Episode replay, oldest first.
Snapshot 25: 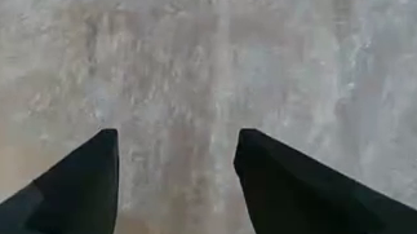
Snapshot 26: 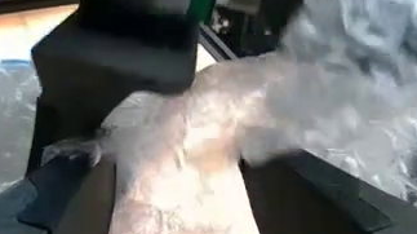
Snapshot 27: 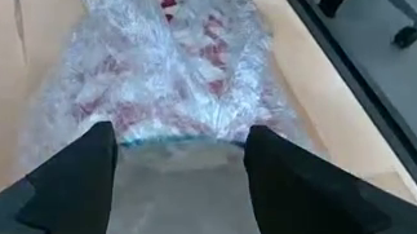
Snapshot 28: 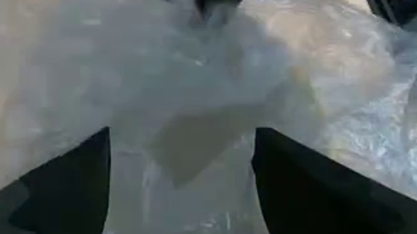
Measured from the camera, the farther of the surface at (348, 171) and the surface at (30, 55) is the surface at (30, 55).
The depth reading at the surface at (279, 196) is 9.3 cm.
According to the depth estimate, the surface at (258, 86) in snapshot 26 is 9.6 cm from the camera.
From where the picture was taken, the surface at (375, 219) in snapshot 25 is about 6.7 cm away.
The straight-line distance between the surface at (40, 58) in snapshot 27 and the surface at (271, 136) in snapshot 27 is 15.9 cm.
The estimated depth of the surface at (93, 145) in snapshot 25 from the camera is 9.0 cm.
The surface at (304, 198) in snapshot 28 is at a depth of 8.3 cm.
